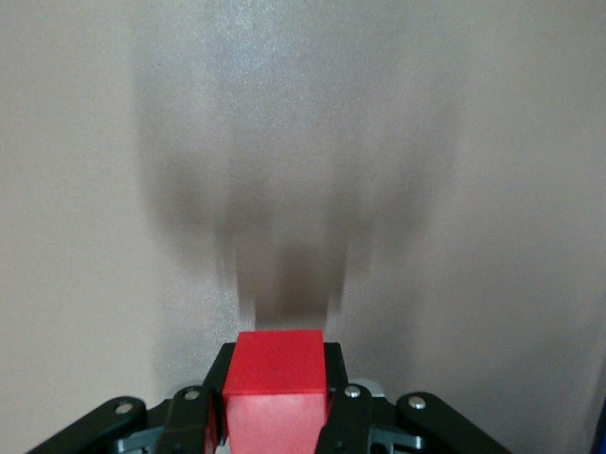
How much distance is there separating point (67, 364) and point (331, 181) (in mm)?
163

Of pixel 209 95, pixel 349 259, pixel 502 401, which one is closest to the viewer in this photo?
pixel 209 95

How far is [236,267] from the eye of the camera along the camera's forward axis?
17.7cm

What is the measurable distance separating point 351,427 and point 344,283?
0.094 meters

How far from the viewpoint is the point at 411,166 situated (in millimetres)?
171

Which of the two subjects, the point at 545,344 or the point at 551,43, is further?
the point at 545,344

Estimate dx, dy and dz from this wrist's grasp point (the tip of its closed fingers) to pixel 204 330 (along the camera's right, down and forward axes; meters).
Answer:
(-0.040, -0.008, 0.021)

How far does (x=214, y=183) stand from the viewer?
167mm

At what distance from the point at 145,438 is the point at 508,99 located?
0.632 feet

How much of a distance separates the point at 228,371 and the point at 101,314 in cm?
8.7

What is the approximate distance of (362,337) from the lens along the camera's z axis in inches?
7.51

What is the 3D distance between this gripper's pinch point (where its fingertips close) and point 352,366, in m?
0.050

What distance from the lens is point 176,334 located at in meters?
0.184

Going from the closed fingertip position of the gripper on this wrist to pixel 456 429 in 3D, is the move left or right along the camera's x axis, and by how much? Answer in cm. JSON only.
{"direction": "right", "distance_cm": 5.1}

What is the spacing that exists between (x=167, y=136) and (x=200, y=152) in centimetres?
1.6

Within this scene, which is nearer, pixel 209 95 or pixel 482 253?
pixel 209 95

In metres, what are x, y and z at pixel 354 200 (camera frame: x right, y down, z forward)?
(0.023, -0.013, 0.173)

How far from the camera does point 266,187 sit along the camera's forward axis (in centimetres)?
16.9

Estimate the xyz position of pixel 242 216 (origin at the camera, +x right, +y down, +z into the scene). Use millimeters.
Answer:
(-29, -6, 171)

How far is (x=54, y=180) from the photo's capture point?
16.3 centimetres

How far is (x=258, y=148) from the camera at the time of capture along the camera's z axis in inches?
6.47

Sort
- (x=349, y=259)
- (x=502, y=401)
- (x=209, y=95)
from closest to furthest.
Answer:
(x=209, y=95), (x=349, y=259), (x=502, y=401)

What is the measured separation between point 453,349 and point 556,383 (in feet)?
0.223

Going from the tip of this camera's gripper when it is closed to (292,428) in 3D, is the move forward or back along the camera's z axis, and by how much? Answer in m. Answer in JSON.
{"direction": "back", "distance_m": 0.039}

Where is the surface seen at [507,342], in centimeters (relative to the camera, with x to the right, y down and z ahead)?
(11.0, 6.2, 19.8)

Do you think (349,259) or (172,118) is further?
(349,259)

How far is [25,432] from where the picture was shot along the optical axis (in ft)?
0.636
